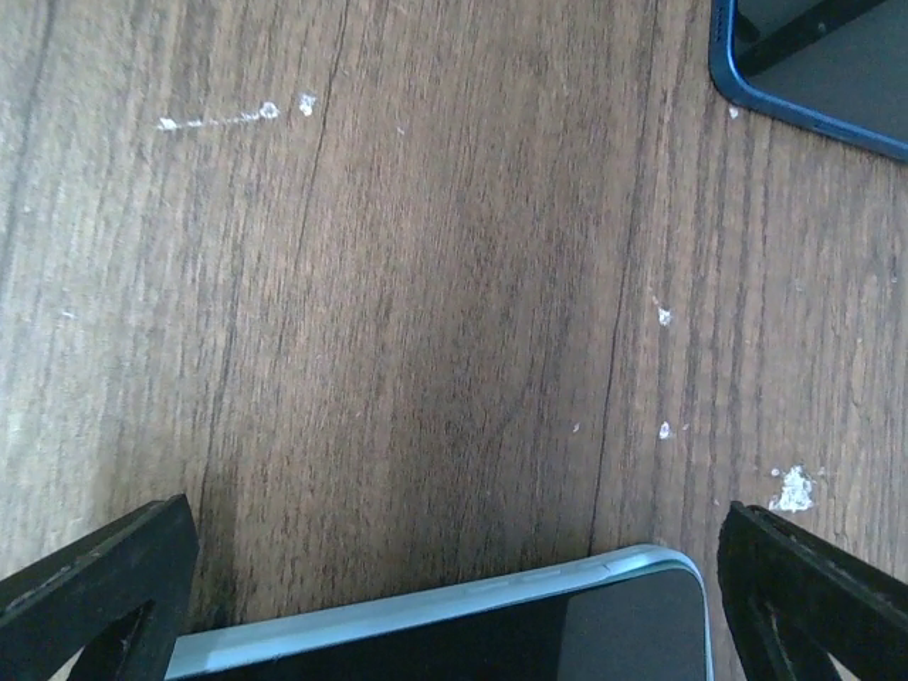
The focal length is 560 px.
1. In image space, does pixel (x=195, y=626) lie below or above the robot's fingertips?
Below.
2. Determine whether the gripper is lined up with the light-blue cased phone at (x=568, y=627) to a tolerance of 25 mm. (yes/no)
No.
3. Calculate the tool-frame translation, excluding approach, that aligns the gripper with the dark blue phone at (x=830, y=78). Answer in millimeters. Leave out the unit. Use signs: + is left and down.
-118, -73
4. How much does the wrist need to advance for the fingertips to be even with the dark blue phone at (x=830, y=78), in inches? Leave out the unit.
4.9
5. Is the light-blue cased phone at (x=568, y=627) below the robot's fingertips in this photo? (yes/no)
Yes.
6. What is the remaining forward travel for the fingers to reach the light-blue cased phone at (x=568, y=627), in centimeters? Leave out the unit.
1.8
